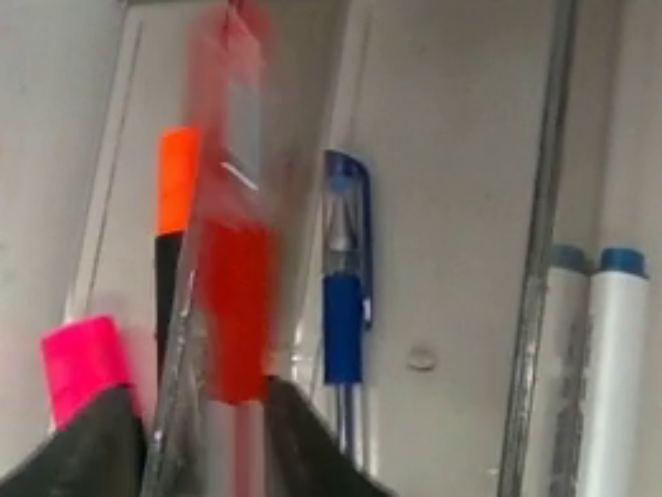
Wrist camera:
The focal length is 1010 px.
camera range to point (506, 247) (cm): 26.7
viewer distance to point (112, 29) (cm): 32.6
distance camera to point (467, 384) (cm): 26.1
lens-to-point (399, 270) distance (cm): 27.5
point (538, 84) depth value (cm): 27.5
point (574, 153) observed depth (cm): 24.6
real distance point (399, 270) to point (112, 29) (cm): 12.9
